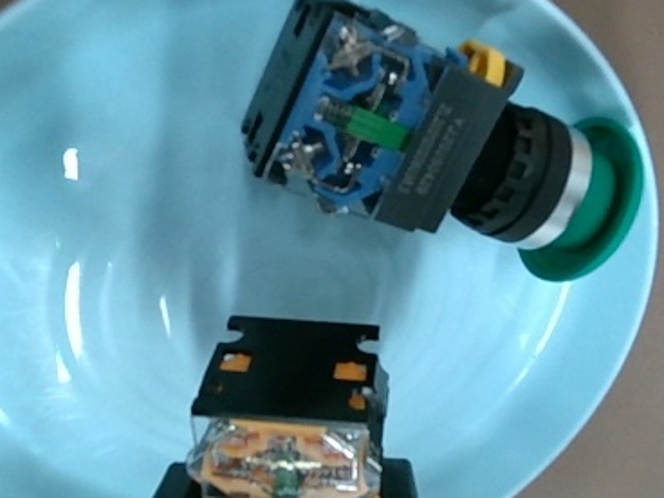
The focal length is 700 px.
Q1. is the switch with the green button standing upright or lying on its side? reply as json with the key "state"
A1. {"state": "lying on its side"}

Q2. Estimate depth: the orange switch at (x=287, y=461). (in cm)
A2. 13

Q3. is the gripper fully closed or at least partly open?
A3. at least partly open

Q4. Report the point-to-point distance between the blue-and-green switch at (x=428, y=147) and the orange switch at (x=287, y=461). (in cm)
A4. 6

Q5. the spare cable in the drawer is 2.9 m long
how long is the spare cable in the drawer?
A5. 2.9 m

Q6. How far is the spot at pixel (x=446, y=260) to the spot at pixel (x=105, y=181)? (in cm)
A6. 9

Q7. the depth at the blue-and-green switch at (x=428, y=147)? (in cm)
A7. 13

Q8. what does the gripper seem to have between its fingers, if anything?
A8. the black and orange switch part

